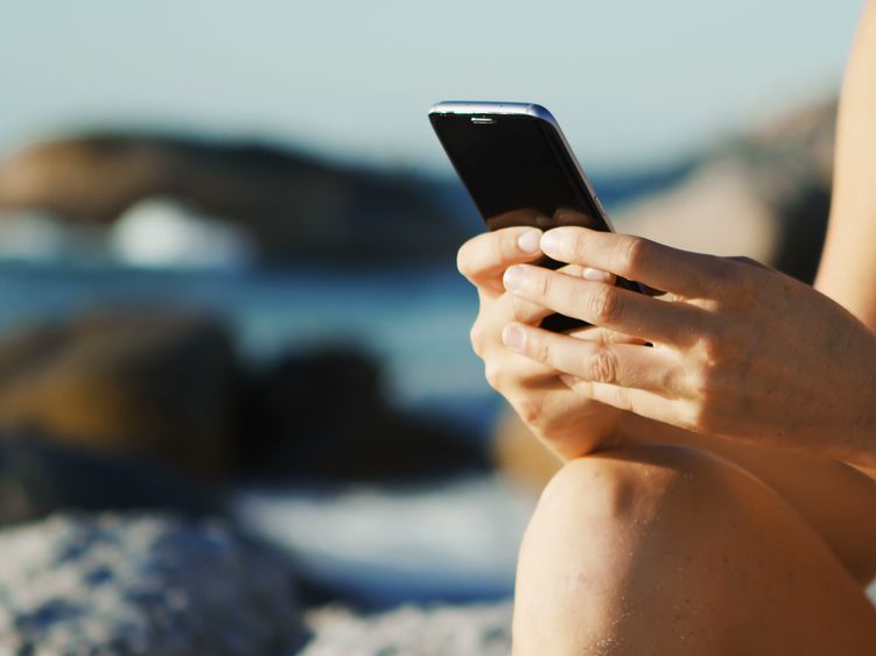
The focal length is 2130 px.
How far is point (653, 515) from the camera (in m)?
0.903
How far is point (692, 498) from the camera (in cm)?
91.5
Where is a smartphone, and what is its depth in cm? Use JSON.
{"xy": [519, 173], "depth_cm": 88.7}
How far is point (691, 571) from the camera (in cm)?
89.8
